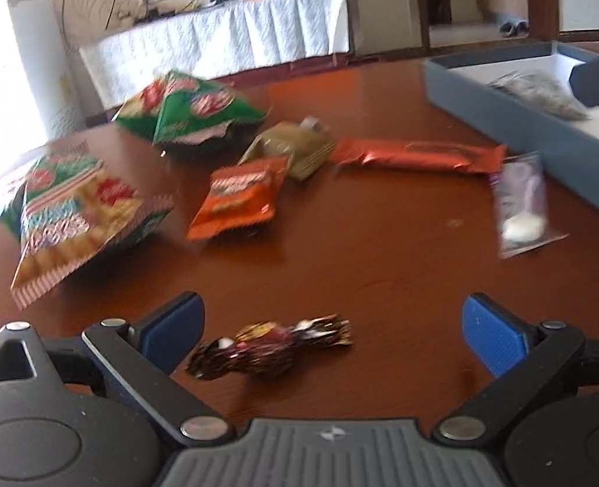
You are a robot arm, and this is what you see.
How far is point (17,9) from where the picture was taken (cm)?
142.7 cm

How far is point (207,213) from where the picture was taken (cm)?
25.9 cm

How far is point (590,166) from where the picture was taken (cm)?
20.6 cm

How far is point (25,63) from where the picture was taken (cm)?
152.7 cm

How far is point (430,147) from where the picture was taken (cm)?
28.2 cm

